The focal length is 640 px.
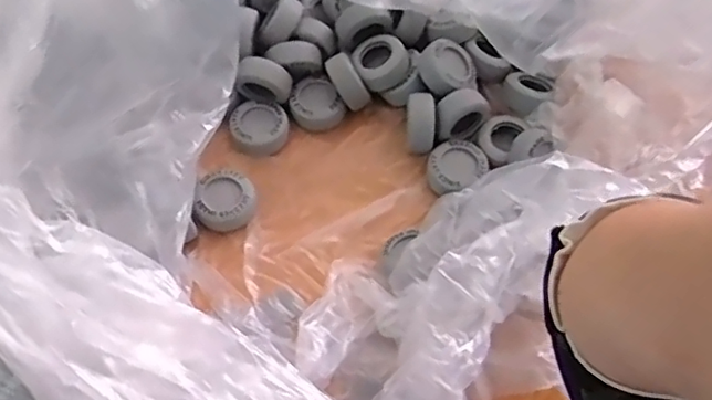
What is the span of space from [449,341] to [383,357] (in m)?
0.075

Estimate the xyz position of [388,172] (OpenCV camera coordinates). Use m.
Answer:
(0.028, -0.023, 0.555)

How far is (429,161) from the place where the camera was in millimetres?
542

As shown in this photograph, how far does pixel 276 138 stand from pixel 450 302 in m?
0.223

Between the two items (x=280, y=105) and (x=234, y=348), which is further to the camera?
(x=280, y=105)

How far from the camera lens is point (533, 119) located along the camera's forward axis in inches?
21.72

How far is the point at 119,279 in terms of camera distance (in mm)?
377

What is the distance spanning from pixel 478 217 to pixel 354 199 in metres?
0.120

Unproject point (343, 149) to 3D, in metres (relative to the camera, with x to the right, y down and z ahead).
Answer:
(-0.011, -0.045, 0.569)

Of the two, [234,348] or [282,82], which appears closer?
[234,348]

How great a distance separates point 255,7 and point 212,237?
221 millimetres

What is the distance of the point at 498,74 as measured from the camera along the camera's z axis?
0.579 metres

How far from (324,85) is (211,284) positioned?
204mm

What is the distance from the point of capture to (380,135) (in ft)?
1.893

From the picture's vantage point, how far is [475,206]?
455 millimetres

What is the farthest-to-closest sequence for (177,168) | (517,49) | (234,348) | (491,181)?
(517,49), (491,181), (177,168), (234,348)

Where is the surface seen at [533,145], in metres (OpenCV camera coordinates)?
(0.146, -0.045, 0.528)

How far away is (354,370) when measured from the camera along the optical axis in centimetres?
45.6

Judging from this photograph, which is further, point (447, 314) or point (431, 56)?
point (431, 56)

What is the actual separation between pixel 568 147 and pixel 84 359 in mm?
381

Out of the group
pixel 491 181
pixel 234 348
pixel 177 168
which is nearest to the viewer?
pixel 234 348

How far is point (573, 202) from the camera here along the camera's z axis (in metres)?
0.444

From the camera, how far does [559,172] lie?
1.451 ft
